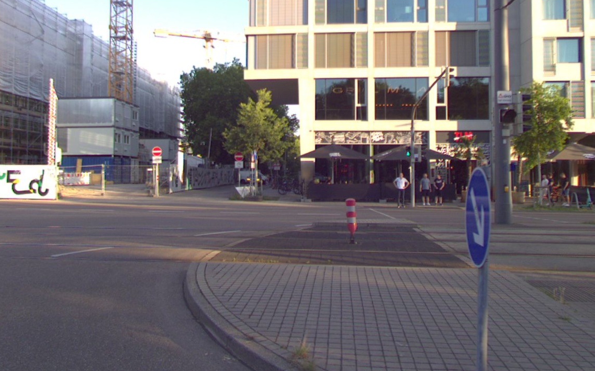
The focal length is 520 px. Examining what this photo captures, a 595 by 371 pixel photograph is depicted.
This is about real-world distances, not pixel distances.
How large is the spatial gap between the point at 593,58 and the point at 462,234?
28885 millimetres

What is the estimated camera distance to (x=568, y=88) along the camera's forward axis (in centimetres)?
3474

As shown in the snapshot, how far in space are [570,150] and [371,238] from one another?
2605 centimetres

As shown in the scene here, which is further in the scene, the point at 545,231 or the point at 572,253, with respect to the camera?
the point at 545,231

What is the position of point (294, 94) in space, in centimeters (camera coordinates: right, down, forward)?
(-24, -755, 4411)

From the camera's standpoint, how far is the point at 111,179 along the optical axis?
50429 mm

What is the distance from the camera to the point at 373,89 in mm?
36954

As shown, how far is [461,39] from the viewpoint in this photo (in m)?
36.8

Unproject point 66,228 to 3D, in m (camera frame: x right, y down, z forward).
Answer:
(-5.93, 1.07, 13.20)

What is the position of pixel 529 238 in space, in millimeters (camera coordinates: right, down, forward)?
(4907, 1062, 11509)

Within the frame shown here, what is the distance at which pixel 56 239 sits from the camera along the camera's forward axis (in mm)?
10784

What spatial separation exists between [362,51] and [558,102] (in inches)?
546

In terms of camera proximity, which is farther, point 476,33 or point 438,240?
point 476,33

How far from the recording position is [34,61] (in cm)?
5932

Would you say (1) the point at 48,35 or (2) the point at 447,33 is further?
(1) the point at 48,35

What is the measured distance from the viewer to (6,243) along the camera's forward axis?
10184 mm

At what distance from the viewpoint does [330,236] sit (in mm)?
11495

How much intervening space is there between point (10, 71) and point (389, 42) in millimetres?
41752

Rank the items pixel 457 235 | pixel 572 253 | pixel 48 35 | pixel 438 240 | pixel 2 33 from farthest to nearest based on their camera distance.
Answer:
pixel 48 35
pixel 2 33
pixel 457 235
pixel 438 240
pixel 572 253

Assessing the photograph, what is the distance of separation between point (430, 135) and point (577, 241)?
2666cm

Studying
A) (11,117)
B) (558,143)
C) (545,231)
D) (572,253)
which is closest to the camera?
(572,253)

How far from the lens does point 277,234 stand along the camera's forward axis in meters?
12.1

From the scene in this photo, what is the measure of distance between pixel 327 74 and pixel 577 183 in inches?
721
